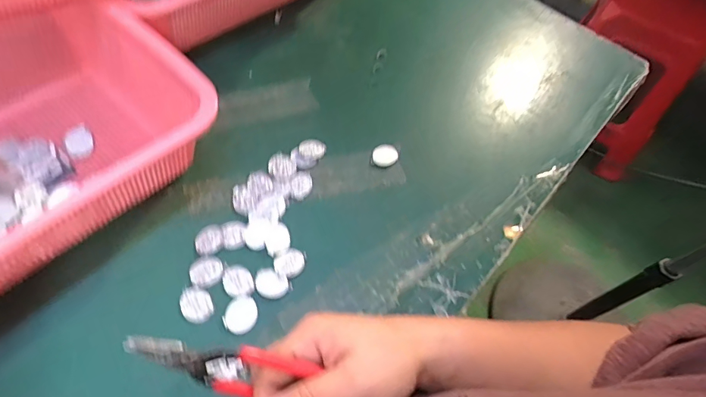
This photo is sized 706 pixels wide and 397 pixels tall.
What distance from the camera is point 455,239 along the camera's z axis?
0.389m

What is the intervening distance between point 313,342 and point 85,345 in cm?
17.4

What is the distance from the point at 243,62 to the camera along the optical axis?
473mm

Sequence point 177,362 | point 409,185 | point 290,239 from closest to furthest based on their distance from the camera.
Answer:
point 177,362 → point 290,239 → point 409,185

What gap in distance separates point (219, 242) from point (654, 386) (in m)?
0.306

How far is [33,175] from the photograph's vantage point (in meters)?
0.372

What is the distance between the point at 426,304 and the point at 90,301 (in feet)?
0.852

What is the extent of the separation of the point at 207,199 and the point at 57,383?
0.556 ft

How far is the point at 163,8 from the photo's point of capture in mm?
388

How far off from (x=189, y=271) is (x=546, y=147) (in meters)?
0.383

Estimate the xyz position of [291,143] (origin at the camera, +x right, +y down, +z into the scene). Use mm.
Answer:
(-60, -54, 422)

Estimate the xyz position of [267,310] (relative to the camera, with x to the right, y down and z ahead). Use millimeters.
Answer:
(-67, 87, 335)

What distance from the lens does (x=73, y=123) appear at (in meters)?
0.404

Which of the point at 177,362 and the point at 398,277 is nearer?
the point at 177,362

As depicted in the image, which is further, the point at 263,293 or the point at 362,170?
the point at 362,170

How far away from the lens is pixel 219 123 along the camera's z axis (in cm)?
42.7

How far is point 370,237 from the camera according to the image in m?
0.378

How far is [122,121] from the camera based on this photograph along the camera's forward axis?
0.411 metres

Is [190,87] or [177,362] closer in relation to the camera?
[177,362]

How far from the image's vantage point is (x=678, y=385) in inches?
8.66

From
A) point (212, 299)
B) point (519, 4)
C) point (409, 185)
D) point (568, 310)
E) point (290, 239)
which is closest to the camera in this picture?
point (212, 299)

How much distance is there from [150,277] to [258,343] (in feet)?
0.332

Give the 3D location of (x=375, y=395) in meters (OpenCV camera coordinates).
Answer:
(0.012, 0.109, 0.239)
